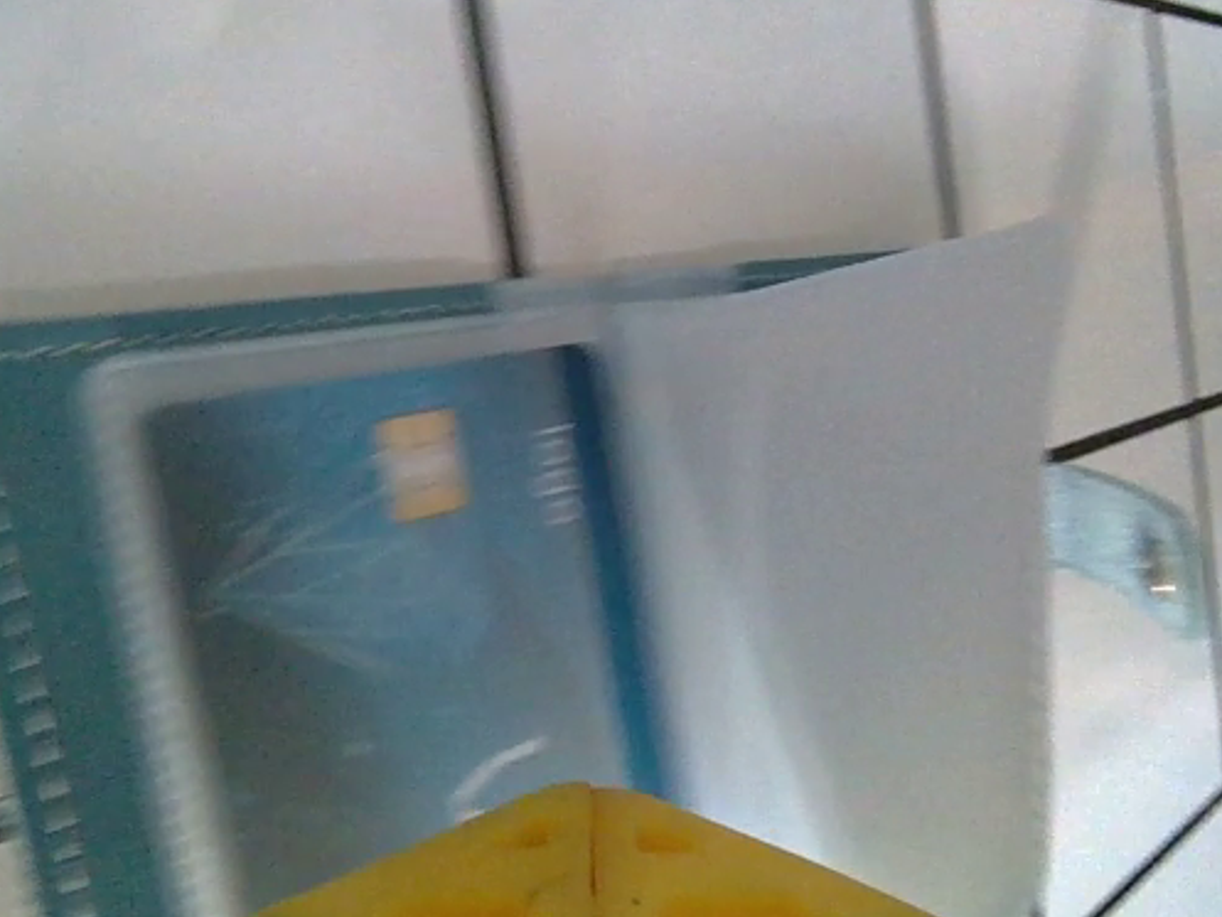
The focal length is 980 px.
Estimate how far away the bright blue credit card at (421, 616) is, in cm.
11.3
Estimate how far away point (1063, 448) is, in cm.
20.3
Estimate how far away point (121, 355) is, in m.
0.090
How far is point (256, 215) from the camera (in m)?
0.102
